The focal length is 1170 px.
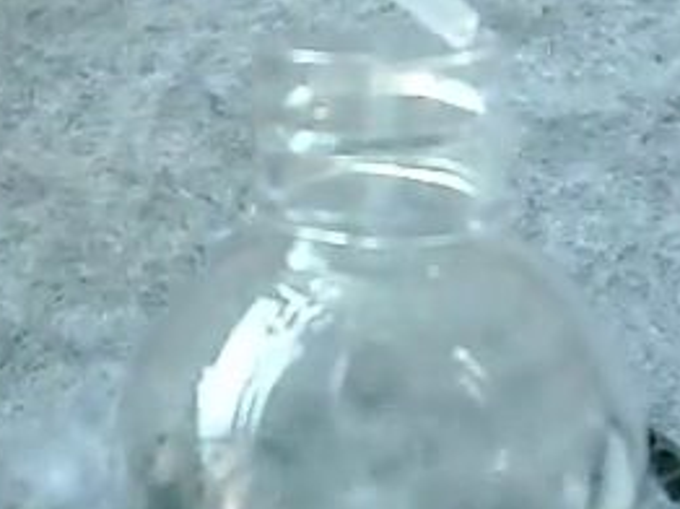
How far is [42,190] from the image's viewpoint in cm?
28.3

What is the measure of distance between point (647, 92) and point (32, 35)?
0.164 meters

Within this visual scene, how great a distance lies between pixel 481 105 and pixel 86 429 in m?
0.118

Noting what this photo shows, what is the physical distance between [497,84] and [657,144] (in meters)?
0.040

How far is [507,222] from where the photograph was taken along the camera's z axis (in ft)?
0.836

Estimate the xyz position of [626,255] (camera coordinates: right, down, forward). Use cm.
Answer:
(6.2, 0.0, 25.9)

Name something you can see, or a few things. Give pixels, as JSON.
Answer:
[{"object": "bottle", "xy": [372, 414]}]

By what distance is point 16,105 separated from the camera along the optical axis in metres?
0.304

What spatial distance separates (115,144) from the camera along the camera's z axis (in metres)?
0.292

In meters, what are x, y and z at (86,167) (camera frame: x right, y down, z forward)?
(-0.063, -0.022, 0.287)

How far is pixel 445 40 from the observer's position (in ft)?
0.983

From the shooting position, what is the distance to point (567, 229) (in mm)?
264

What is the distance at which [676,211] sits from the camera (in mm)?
266

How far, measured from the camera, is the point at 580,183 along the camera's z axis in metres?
0.274
